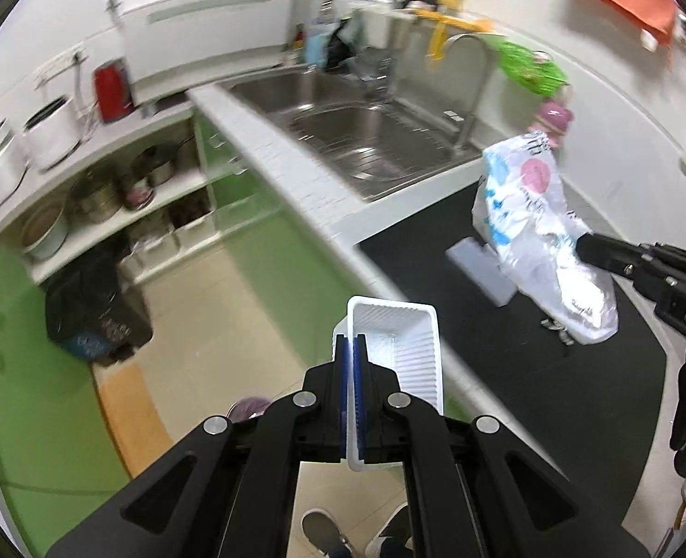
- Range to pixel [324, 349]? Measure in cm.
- 73 centimeters
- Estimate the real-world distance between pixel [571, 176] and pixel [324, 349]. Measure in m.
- 0.76 meters
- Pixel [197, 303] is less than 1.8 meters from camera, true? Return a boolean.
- True
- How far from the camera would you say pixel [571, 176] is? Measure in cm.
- 47 centimeters
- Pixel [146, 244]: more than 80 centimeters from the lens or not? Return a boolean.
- True
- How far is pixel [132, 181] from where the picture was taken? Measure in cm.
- 90 centimeters
